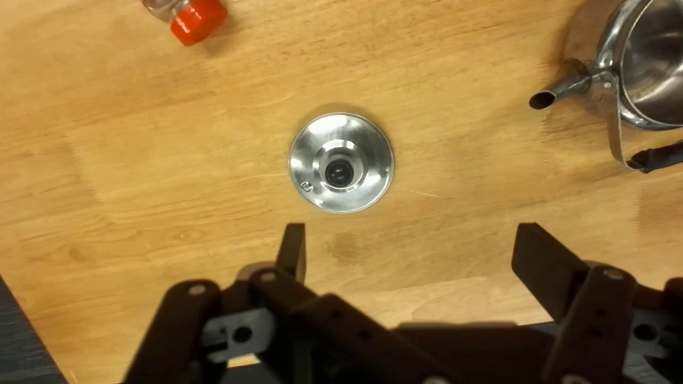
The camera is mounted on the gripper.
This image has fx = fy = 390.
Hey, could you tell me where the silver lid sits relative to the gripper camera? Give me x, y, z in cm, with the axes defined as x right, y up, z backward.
[-0.2, 3.6, -34.1]
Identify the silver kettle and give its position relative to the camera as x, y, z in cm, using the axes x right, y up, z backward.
[18.0, 9.1, -25.2]
